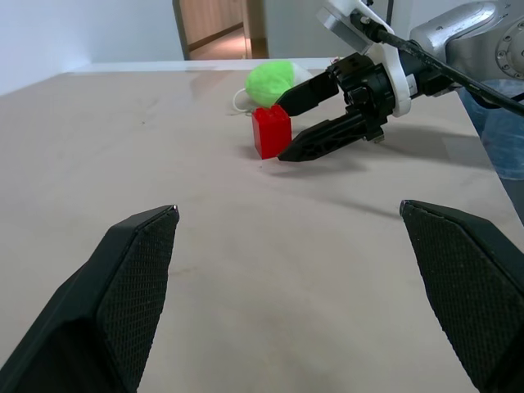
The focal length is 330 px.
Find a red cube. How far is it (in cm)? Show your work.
Pixel: (272, 123)
Endpoints: (270, 109), (275, 157)
Span in pixels = sqrt((275 - 270)^2 + (157 - 109)^2) = 48 px
Actual span ≈ 4.4 cm
Depth = focal length * actual span / span in pixels = 330 * 4.4 / 48 = 30.3 cm
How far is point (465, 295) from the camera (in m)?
0.071
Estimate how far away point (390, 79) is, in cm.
24.7
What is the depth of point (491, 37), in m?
0.232
